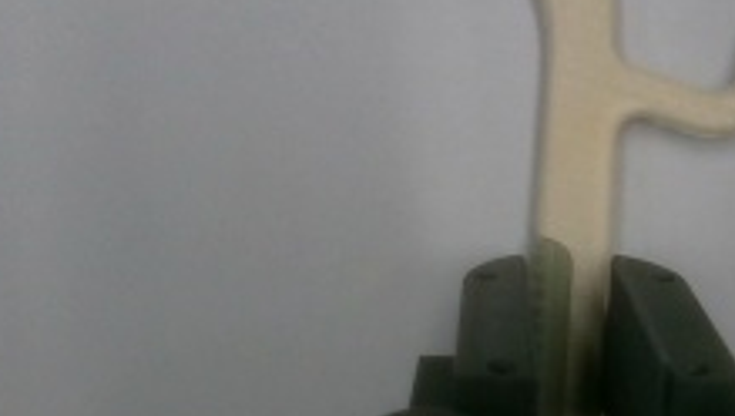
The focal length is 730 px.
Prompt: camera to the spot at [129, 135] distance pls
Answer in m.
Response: It's roughly 0.123 metres from the lens.

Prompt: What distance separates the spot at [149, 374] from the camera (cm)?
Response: Looks like 11.7 centimetres.

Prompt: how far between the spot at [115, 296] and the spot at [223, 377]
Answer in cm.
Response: Looks like 2.1 centimetres.

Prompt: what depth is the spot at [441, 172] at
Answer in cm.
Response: Approximately 11.4 centimetres.

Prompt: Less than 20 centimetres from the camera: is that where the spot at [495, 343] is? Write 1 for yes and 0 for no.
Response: 1

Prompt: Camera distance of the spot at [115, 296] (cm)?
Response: Maybe 11.9 centimetres.

